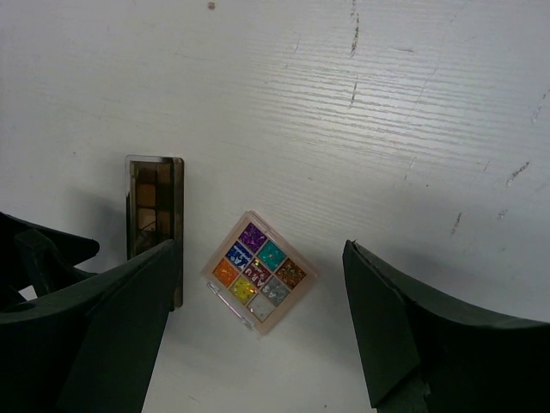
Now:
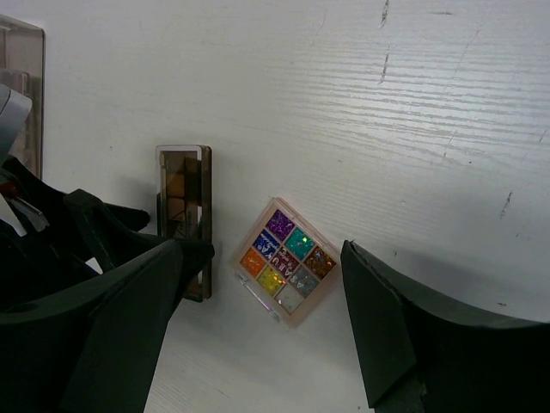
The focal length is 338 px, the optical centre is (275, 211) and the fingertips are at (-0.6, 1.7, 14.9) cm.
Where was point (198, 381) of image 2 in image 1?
[168, 388]
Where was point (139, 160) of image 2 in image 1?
[106, 168]
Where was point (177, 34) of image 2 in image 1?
[149, 43]
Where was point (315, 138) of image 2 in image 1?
[288, 156]
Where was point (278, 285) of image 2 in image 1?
[250, 294]
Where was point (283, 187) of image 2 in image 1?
[255, 201]
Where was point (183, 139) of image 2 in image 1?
[154, 150]
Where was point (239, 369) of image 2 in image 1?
[209, 375]
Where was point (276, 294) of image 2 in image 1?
[248, 303]
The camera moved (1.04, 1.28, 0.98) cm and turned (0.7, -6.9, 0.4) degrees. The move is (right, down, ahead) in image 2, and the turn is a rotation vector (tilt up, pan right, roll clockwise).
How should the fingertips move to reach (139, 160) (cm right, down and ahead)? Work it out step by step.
Same point in image 1: (106, 168)
Lens distortion: small
With the camera's turn undone = (106, 168) rotated by (-0.7, 6.9, -0.4) degrees = (154, 175)
Disparity in x = 154 - 139 = 15 px
Pixels from centre = 154 - 275 = -121 px
Depth = (focal length · move right - pixels from centre · move ahead) / disparity = (338 · 1.04 - (-121) · 0.98) / 15 = (351.52 - (-118.58)) / 15 = 470.1 / 15 = 31.3 cm
Right of the camera = (x - centre x) · depth / focal length = (139 - 275) · 31.3 / 338 = -12.6 cm
Down from the camera = (y - centre y) · depth / focal length = (160 - 211) · 31.3 / 338 = -4.7 cm
From the fingertips = (right, down, depth) - fingertips = (-12.6, -4.7, 31.3) - (-0.6, 1.7, 14.9) = (-12.0, -6.4, 16.4) cm
Would the fingertips close on that exact spot? no
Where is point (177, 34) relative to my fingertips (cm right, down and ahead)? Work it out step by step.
Same point in image 1: (149, 43)
Lens distortion: small
With the camera's turn undone = (149, 43) rotated by (-0.7, 6.9, -0.4) degrees = (193, 55)
Disparity in y = 55 - 34 = 21 px
Pixels from centre = 55 - 211 = -156 px
Depth = (focal length · move down - pixels from centre · move ahead) / disparity = (338 · 1.28 - (-156) · 0.98) / 21 = (432.64 - (-152.88)) / 21 = 585.52 / 21 = 27.9 cm
Right of the camera ≈ -8.2 cm
Down from the camera ≈ -14.8 cm
From the fingertips = (right, down, depth) - fingertips = (-8.2, -14.8, 27.9) - (-0.6, 1.7, 14.9) = (-7.6, -16.5, 13.0) cm
Would the fingertips close on that exact spot? no
